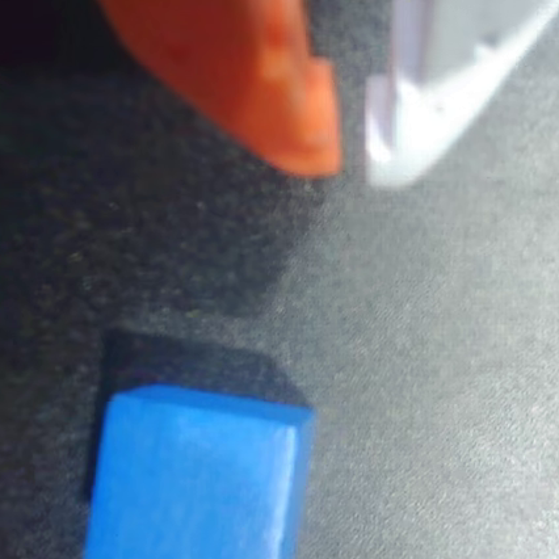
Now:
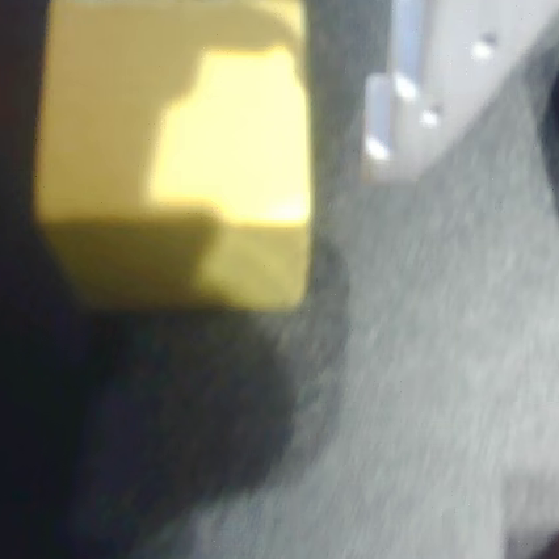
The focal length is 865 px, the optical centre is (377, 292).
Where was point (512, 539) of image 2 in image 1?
out of view
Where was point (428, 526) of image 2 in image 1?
out of view
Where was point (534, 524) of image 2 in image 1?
out of view
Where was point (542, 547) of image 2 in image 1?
out of view
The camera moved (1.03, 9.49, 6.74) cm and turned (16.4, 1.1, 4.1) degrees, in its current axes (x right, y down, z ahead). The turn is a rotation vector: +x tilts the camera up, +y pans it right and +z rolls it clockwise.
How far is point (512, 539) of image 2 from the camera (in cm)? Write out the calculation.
Same point in image 1: out of view, so can't triangulate
Depth ~ 8.8 cm
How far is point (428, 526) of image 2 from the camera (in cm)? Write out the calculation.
Same point in image 1: out of view, so can't triangulate
Depth ~ 8.8 cm
